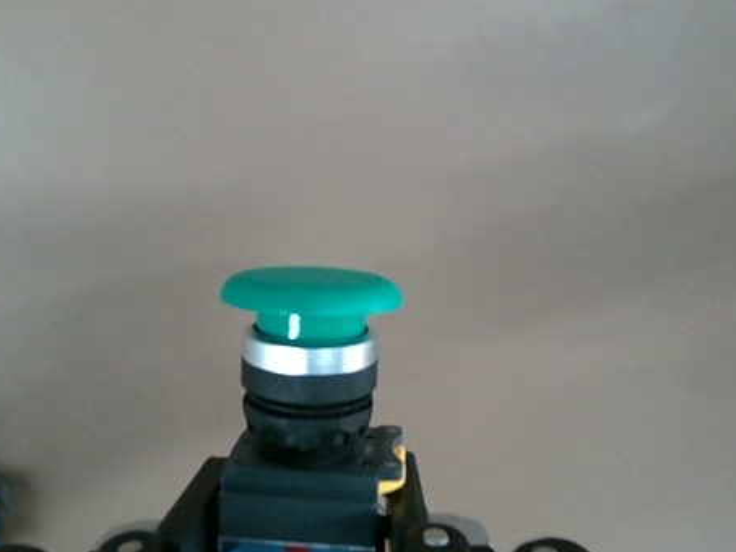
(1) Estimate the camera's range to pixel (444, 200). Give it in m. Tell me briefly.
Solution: Somewhere near 0.292 metres.
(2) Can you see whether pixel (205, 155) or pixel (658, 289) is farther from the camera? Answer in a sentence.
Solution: Pixel (658, 289) lies farther out.
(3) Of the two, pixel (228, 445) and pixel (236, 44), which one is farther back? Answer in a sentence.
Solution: My answer is pixel (228, 445).
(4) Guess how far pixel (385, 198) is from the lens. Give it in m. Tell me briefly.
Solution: Roughly 0.288 metres from the viewpoint.
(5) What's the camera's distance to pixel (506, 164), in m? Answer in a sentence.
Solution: It's 0.291 metres away.
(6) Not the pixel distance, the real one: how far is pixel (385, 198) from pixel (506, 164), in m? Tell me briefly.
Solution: Around 0.058 metres.
